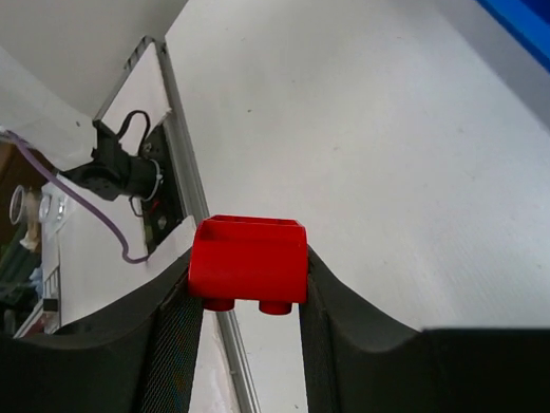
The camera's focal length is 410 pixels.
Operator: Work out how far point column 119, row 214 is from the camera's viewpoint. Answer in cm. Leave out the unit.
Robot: 74
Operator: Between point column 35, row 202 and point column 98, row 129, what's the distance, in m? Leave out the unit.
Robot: 0.53
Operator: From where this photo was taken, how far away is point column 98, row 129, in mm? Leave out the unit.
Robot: 543
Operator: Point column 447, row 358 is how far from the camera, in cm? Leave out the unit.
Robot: 3
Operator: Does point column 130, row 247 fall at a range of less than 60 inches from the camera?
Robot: Yes
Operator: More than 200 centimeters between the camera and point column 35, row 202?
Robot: No
